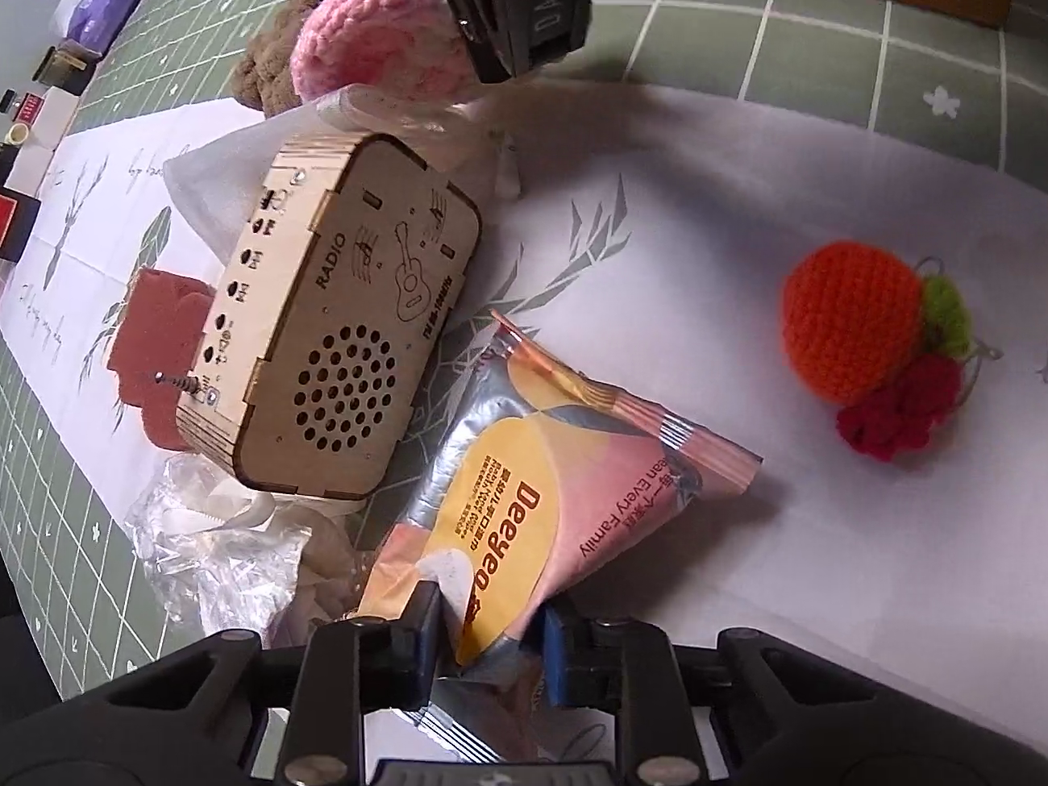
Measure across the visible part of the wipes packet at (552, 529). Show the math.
True span ≈ 8.0 cm
Opposite edges: (473, 676), (627, 392)
Span in the image = √((627 − 473)² + (676 − 392)²) = 323 px
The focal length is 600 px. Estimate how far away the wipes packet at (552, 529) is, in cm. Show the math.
Depth = focal length × true span / span in the image = 600 × 8.0 / 323 = 14.9 cm
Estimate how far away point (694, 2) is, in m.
0.182
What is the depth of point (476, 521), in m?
0.148
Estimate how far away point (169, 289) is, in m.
0.272
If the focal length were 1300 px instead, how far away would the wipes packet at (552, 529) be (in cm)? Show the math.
Depth = focal length × true span / span in the image = 1300 × 8.0 / 323 = 32.2 cm
